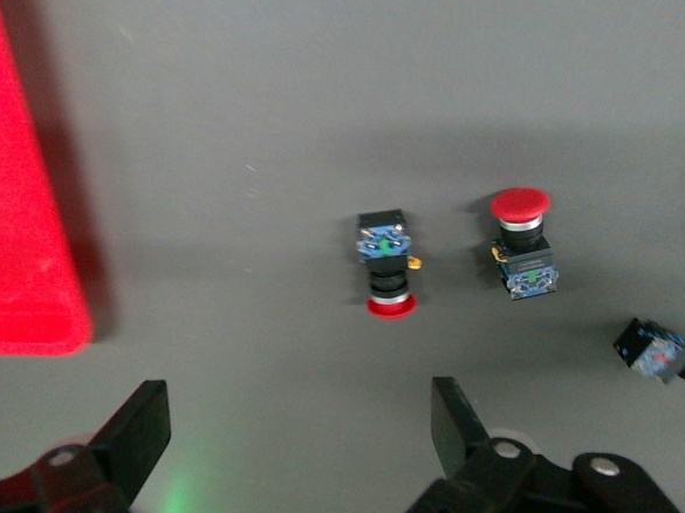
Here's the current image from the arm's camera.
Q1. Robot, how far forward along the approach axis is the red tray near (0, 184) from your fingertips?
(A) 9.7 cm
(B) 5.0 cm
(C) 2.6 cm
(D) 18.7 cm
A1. D

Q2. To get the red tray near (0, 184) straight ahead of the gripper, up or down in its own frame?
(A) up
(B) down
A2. A

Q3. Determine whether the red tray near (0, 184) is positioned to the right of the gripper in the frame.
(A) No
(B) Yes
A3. A

